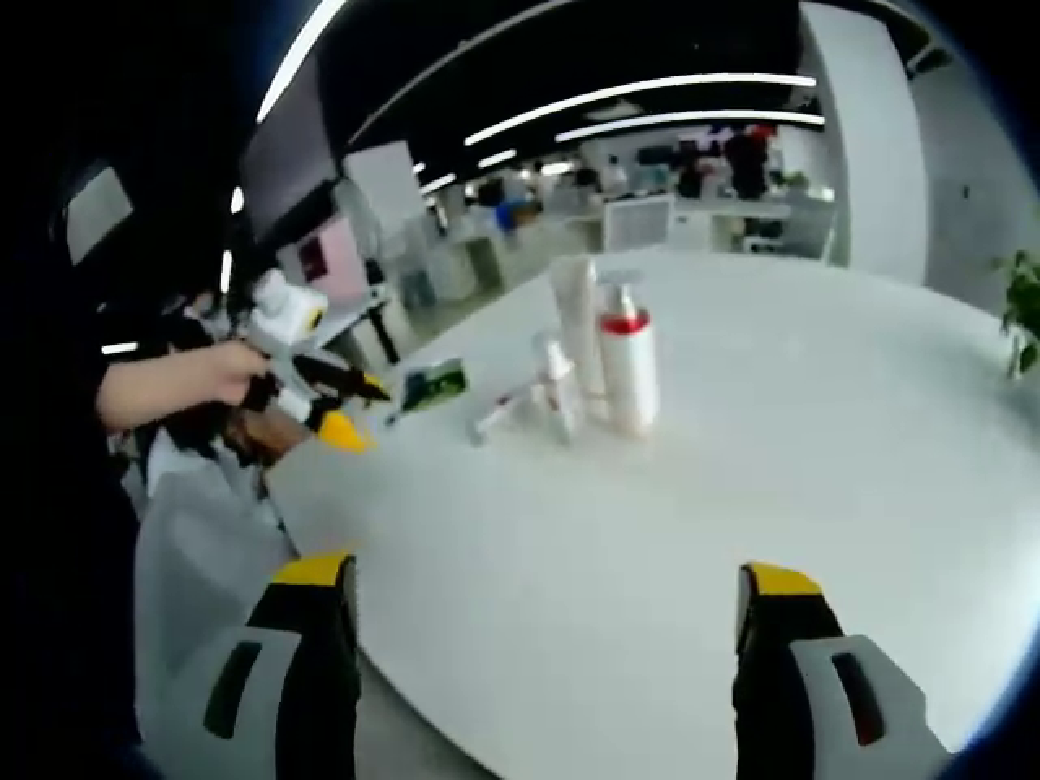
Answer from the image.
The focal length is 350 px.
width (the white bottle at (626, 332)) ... 2.0 inches
